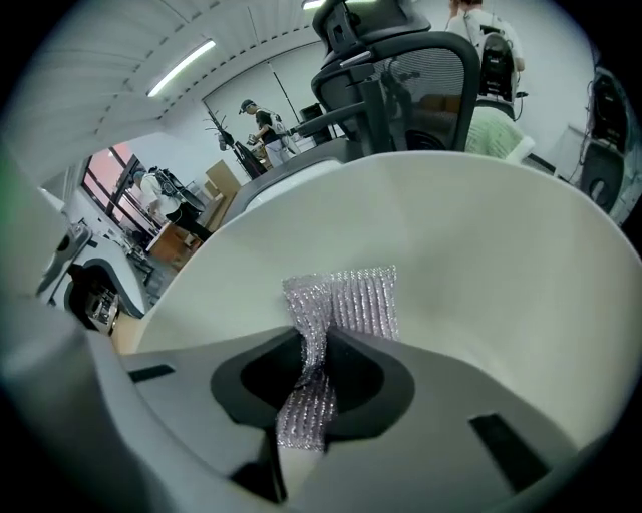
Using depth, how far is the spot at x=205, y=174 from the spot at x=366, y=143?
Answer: The estimated distance from the spot at x=366, y=143 to the spot at x=205, y=174 is 450.4 cm.
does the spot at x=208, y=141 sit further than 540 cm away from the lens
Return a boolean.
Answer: False
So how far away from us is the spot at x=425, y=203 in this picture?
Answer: In camera coordinates, the spot at x=425, y=203 has a depth of 7.5 cm.
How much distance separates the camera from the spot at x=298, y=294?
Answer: Relative to the camera, the spot at x=298, y=294 sits at a depth of 10.7 cm.
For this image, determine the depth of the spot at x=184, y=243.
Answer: From the lens, the spot at x=184, y=243 is about 219.4 cm away.
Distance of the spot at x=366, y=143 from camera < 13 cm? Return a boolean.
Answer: False
